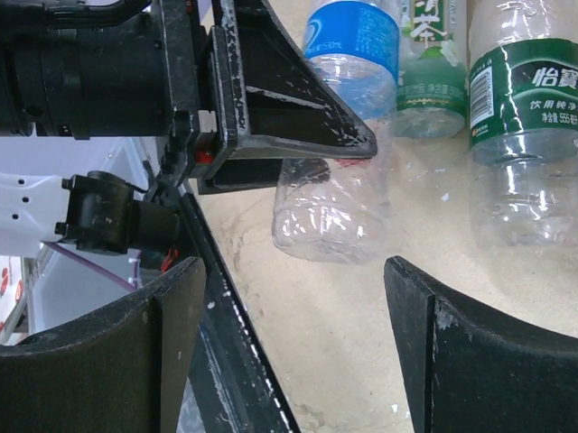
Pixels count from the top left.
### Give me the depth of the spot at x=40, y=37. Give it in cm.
Roughly 15.2cm.

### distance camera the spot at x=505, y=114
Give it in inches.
Roughly 8.5in.

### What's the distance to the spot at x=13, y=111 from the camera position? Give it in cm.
Roughly 15.9cm.

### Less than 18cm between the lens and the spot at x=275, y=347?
No.

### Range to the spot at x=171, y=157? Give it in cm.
Roughly 19.7cm.

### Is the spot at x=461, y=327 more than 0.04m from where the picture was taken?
Yes.

